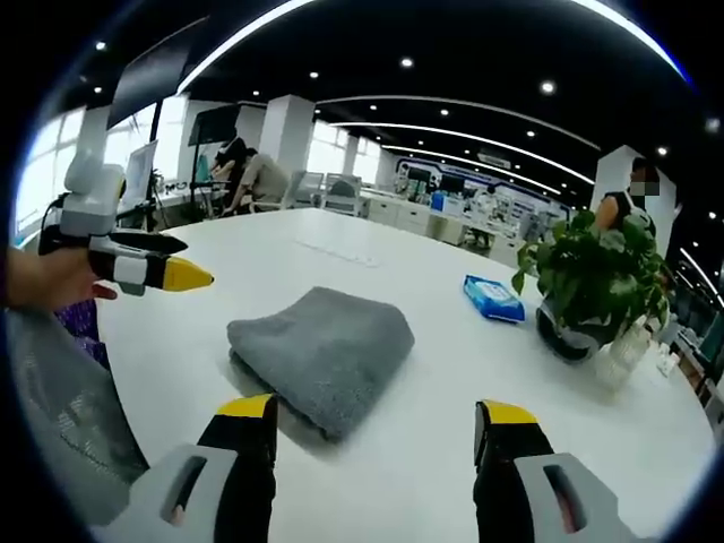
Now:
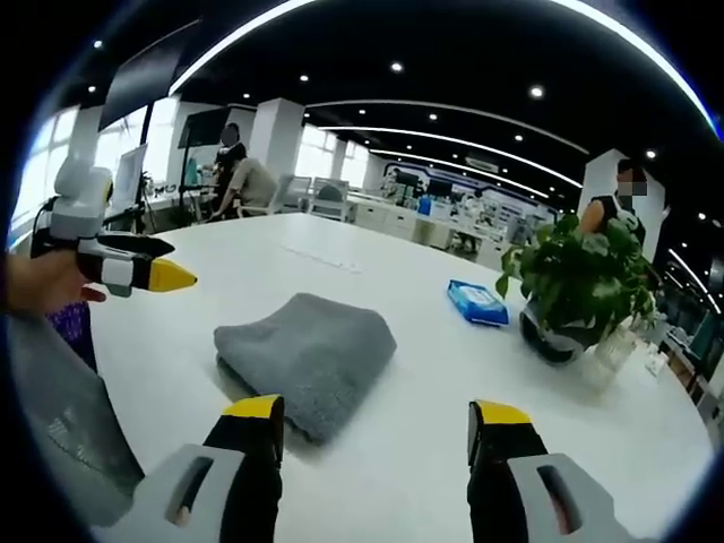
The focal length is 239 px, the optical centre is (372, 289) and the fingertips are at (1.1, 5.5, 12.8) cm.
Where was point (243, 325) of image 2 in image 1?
[258, 319]
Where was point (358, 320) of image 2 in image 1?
[377, 315]
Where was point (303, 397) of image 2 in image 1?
[322, 393]
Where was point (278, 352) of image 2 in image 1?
[295, 347]
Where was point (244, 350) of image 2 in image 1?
[260, 344]
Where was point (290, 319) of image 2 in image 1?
[307, 313]
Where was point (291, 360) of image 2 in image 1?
[309, 355]
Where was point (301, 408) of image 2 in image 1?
[320, 405]
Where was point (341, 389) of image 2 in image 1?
[360, 385]
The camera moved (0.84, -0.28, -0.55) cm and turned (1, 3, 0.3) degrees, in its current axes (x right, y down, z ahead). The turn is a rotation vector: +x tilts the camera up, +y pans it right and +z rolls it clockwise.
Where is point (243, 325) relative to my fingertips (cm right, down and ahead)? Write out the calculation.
Match in image 1: (258, 319)
Lens distortion: too large to triangulate
Depth ≈ 26.1 cm
Right of the camera ≈ -16.0 cm
Down from the camera ≈ 4.5 cm
Offset = (right, down, depth) - fingertips = (-16.0, 4.5, 26.1) - (1.1, 5.5, 12.8) = (-17.1, -1.0, 13.3) cm
If I closed now, would that point be between the fingertips? no
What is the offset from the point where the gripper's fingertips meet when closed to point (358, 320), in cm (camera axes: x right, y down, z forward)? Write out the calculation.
Match in image 1: (377, 315)
Lens distortion: small
With the camera's turn undone = (377, 315) rotated by (-1, -3, -0.3) degrees = (365, 319)
Parallax in x = 365 - 358 = 7 px, too small to triangulate
Depth ≈ 30.3 cm
Right of the camera = (x - centre x) × depth / focal length = (358 - 372) × 30.3 / 239 = -1.8 cm
Down from the camera = (y - centre y) × depth / focal length = (320 - 289) × 30.3 / 239 = 3.9 cm
Offset = (right, down, depth) - fingertips = (-1.8, 3.9, 30.3) - (1.1, 5.5, 12.8) = (-2.9, -1.6, 17.5) cm
If I closed now, would that point be between the fingertips? no
